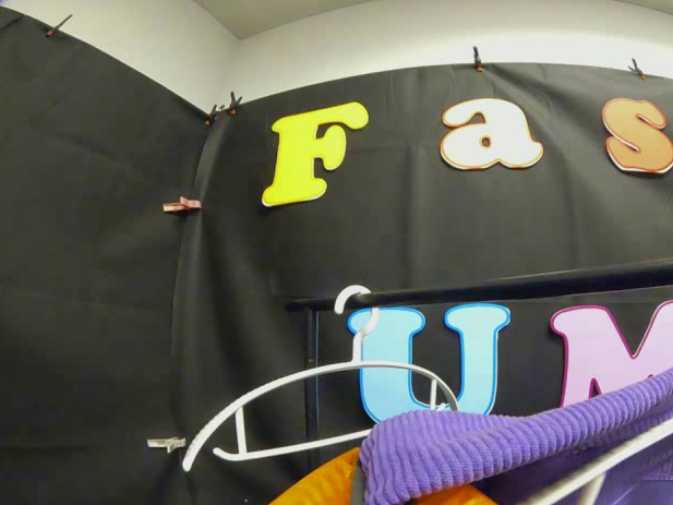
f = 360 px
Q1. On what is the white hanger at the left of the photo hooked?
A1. A black horizontal rail

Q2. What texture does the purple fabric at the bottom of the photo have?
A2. A ribbed texture

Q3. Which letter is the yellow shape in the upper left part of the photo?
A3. F

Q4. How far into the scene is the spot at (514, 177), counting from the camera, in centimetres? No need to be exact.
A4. Roughly 67 cm.

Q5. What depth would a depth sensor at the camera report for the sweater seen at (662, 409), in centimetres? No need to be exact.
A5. I'd say 8 cm.

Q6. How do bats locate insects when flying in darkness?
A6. Many bats locate insects by emitting high-pitched calls and listening for the echoes.

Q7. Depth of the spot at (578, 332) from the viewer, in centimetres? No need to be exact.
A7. Its depth is about 53 cm.

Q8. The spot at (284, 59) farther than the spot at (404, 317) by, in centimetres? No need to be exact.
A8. That's about 98 cm.

